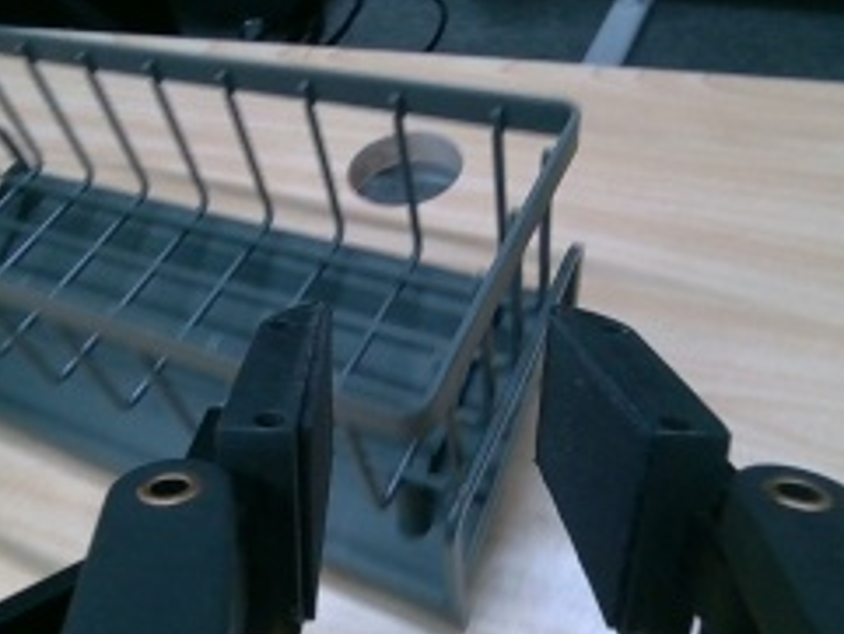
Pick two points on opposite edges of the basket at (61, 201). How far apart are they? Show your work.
Physical size ≈ 13.4 cm
Opposite edges: (71, 451), (204, 56)
Apparent size = √((204 − 71)² + (451 − 56)²) = 417 px
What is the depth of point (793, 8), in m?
1.404
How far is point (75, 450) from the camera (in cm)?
25.7
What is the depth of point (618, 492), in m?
0.079
